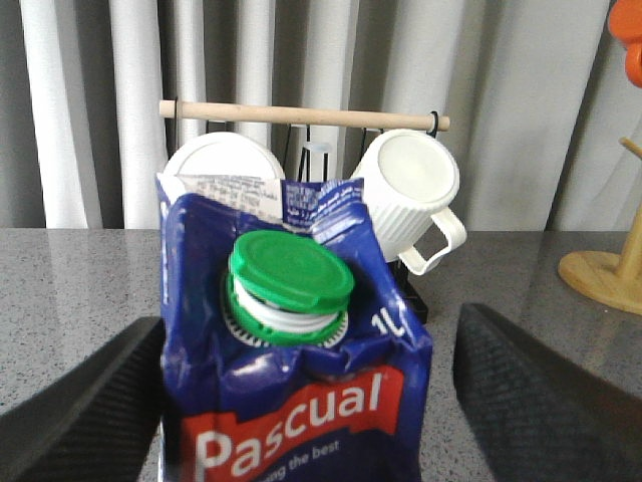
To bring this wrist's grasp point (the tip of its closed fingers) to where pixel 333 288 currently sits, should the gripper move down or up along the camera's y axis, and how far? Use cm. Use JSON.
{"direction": "up", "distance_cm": 1.8}

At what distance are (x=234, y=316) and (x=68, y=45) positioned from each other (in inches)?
19.74

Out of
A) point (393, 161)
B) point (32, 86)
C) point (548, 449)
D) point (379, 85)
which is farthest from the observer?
point (379, 85)

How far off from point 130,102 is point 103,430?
504 mm

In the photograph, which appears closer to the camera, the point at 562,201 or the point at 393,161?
the point at 393,161

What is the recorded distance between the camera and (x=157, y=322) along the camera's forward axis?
0.355 feet

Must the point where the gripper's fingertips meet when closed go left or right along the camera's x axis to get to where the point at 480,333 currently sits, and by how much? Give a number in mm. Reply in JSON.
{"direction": "right", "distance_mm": 33}

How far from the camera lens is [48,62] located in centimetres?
50.3

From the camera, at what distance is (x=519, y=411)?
0.283 ft

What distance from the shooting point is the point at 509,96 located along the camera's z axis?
614mm

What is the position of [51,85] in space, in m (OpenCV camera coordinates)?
(-0.276, -0.138, 0.513)

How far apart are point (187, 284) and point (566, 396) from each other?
0.250ft

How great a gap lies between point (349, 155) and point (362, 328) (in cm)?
51.7

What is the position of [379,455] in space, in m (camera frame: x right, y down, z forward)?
(0.015, 0.059, 0.125)

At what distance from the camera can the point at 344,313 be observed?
121 mm

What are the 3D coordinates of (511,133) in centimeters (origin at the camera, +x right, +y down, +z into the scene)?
(24.1, -11.1, 63.0)

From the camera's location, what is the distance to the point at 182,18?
504 mm

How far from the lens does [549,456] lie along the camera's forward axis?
0.250 ft

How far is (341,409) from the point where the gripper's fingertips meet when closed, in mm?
13

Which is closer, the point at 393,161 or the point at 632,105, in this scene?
the point at 393,161

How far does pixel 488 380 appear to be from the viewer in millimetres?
98

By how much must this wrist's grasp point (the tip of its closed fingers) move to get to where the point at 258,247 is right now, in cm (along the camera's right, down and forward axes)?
(-1.4, -2.7, 0.1)

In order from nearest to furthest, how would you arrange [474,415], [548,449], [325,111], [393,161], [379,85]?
1. [548,449]
2. [474,415]
3. [393,161]
4. [325,111]
5. [379,85]

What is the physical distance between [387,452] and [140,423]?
62 millimetres

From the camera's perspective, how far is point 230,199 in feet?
0.468

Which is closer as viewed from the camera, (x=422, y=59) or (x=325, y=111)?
(x=325, y=111)

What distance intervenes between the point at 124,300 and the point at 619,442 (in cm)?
44.1
